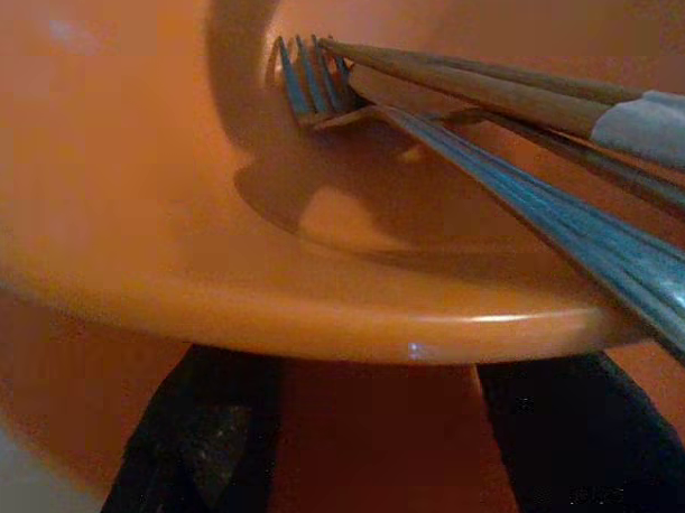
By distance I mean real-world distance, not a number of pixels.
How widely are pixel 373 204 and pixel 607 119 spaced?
0.052 metres

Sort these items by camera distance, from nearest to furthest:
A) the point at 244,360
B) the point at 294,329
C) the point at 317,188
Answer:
the point at 294,329
the point at 244,360
the point at 317,188

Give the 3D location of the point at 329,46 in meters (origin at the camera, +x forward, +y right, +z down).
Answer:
(0.131, -0.004, -0.061)

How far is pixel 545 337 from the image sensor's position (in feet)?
0.171

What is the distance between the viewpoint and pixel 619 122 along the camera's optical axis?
0.067 metres

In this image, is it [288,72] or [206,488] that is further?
[288,72]

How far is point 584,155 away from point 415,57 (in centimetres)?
4.6

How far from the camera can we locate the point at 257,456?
69 mm

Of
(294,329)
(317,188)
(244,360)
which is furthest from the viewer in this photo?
(317,188)

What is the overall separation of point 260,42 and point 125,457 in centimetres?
11.3

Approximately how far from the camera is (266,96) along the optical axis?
0.125 m

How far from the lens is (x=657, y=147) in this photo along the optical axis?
0.207 feet

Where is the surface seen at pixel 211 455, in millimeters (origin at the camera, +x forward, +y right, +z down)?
(60, -18, 27)

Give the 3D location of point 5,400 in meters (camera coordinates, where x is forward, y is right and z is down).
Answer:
(0.068, -0.051, 0.022)

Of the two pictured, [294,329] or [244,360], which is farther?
[244,360]

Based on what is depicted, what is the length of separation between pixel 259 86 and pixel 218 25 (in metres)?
0.019

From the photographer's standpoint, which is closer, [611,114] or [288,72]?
[611,114]

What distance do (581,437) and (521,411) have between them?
12mm

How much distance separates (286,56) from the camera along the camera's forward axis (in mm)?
132

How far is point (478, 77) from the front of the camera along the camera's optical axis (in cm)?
9.1

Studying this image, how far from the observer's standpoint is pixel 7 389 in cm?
6.8

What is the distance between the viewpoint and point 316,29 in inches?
5.38
